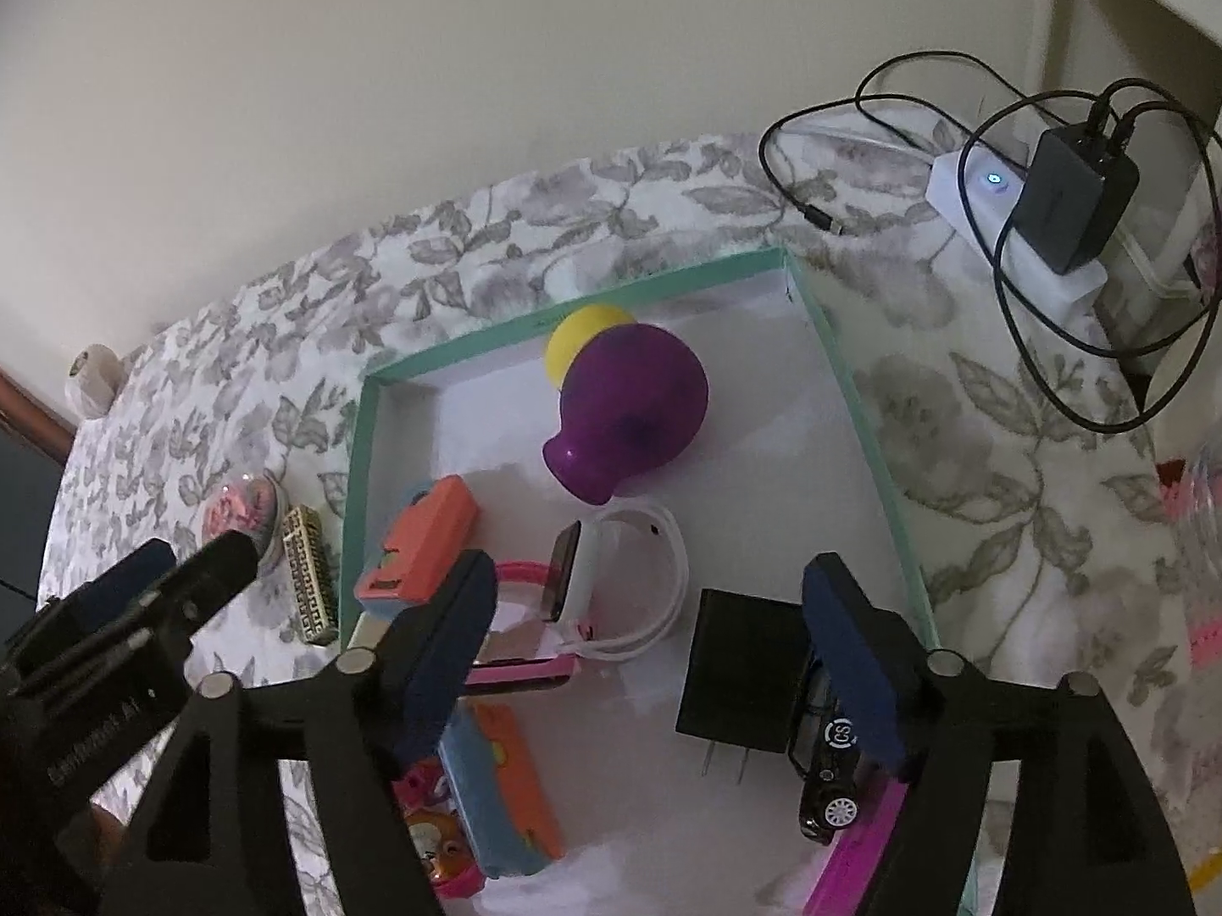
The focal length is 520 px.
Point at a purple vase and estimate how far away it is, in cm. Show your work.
Pixel: (630, 404)
Edge pixels: (555, 478), (687, 346)
Apparent size = sqrt((687 - 555)**2 + (478 - 346)**2) = 187 px
Physical size ~ 7.1 cm
Depth = focal length * physical size / apparent size = 520 * 7.1 / 187 = 19.7 cm
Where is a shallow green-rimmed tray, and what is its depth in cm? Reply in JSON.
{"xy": [857, 415], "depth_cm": 18.5}
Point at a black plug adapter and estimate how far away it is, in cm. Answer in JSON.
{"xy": [741, 674], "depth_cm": 14.9}
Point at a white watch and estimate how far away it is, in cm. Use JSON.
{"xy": [626, 585], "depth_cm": 19.9}
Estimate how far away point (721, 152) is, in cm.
31.8
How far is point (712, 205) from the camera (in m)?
0.29
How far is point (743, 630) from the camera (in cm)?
15.4
